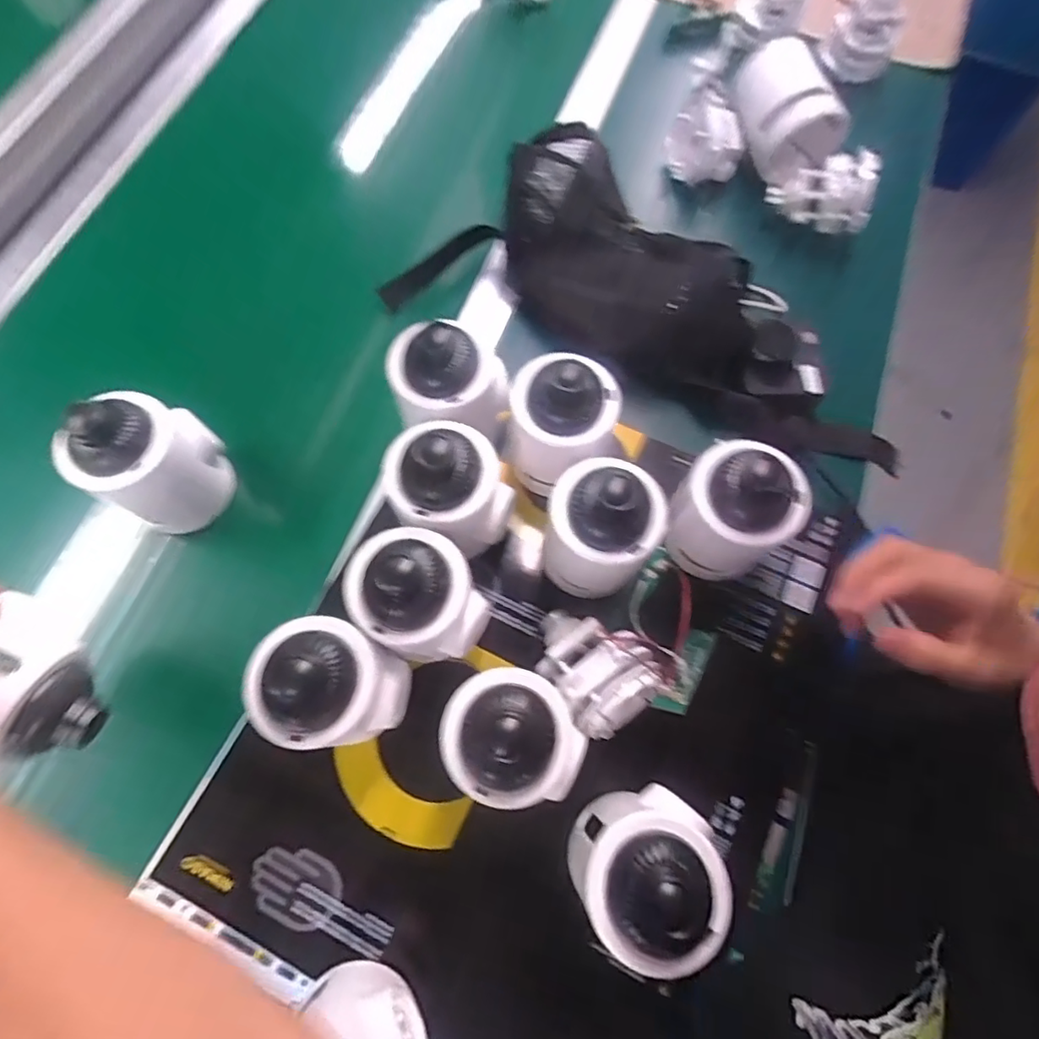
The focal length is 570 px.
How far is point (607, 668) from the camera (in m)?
0.370
